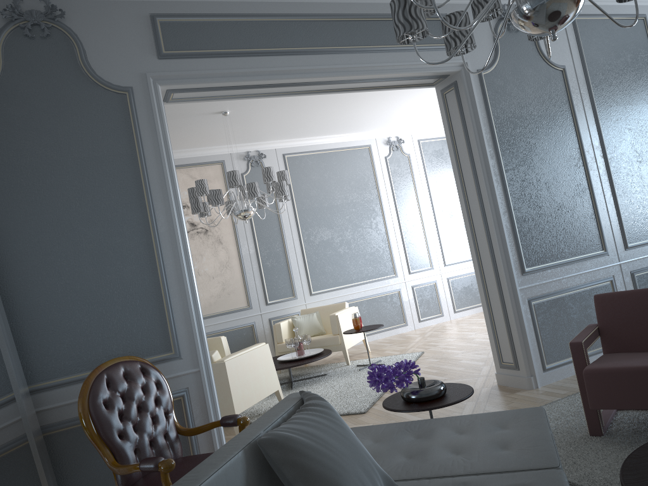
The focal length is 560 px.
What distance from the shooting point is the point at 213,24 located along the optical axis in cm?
318

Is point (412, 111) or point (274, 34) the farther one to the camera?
point (412, 111)

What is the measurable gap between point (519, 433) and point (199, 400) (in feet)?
5.37

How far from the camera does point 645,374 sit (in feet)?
7.95

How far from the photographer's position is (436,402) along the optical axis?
240cm

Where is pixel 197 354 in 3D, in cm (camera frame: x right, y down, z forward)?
(-65, 63, 290)

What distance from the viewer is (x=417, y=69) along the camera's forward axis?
145 inches

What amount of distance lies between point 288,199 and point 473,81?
7.80ft

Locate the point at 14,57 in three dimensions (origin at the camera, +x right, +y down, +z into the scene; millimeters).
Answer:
(-1522, -863, 2763)

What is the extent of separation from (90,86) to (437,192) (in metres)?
5.84

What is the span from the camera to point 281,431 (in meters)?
1.38

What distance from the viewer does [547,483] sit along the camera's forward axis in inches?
58.7

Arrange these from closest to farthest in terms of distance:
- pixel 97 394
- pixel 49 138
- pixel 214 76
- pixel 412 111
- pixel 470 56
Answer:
pixel 97 394 → pixel 49 138 → pixel 214 76 → pixel 470 56 → pixel 412 111

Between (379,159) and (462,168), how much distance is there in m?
3.78

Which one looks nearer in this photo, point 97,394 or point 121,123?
point 97,394

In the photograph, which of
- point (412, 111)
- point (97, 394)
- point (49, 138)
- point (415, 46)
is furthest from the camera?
point (412, 111)

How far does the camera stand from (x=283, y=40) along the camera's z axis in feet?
10.9

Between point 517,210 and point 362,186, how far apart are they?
12.6ft

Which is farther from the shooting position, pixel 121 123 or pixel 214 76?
pixel 214 76

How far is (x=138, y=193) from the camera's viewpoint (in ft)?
9.52

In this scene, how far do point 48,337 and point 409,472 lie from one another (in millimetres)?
1829

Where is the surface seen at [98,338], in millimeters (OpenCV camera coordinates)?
(-1101, 513, 2739)

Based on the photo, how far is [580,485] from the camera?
7.27 feet
